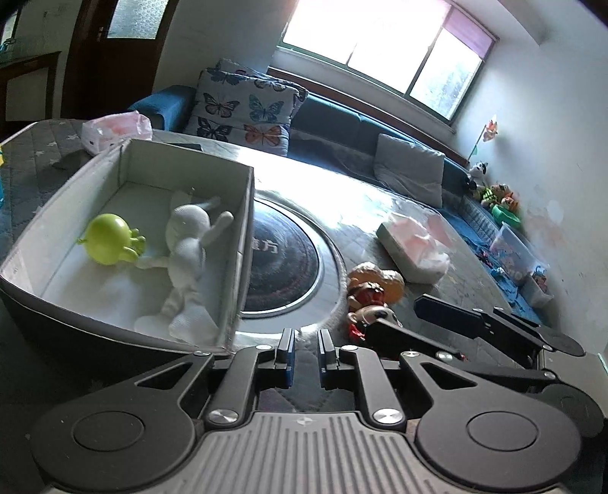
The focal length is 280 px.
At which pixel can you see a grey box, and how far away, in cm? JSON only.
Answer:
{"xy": [243, 243], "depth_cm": 23.7}

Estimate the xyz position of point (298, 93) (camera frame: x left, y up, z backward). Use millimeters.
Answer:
(68, 1042, -1509)

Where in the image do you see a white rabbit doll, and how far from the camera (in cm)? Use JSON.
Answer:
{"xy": [188, 243], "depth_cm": 23.9}

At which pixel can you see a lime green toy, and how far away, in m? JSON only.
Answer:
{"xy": [108, 243], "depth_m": 0.201}

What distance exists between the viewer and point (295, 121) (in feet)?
5.62

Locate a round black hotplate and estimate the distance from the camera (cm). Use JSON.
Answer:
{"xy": [289, 262], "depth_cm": 35.7}

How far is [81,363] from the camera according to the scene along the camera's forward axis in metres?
0.14

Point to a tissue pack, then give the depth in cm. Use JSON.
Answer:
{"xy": [414, 243], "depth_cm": 41.3}

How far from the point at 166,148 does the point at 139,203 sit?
8.0 centimetres

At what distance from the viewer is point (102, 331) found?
126 millimetres

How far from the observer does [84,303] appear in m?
0.19

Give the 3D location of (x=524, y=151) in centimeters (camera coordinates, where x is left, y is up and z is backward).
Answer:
(-185.1, 95.4, -174.8)

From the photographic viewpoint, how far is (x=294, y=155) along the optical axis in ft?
5.33

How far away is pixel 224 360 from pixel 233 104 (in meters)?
1.63

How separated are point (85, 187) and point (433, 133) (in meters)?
3.17

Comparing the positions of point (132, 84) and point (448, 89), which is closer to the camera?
point (132, 84)

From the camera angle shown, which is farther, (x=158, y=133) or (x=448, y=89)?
(x=448, y=89)

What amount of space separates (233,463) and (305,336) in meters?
0.23

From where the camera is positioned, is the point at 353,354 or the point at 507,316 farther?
the point at 507,316

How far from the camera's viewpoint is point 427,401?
6.4 centimetres

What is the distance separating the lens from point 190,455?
4.5 cm

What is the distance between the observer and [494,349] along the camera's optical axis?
15.29 inches
